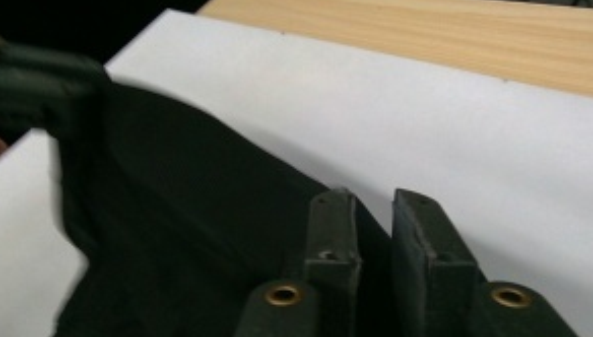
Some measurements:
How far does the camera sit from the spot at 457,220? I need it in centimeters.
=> Roughly 20.3 cm from the viewpoint.
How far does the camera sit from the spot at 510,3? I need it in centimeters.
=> Roughly 32.4 cm from the viewpoint.
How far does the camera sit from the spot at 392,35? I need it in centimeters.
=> Roughly 35.8 cm from the viewpoint.
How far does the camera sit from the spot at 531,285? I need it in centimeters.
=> Roughly 16.8 cm from the viewpoint.
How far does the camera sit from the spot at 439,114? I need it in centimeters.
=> Roughly 25.3 cm from the viewpoint.
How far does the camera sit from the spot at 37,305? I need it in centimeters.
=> Roughly 29.2 cm from the viewpoint.
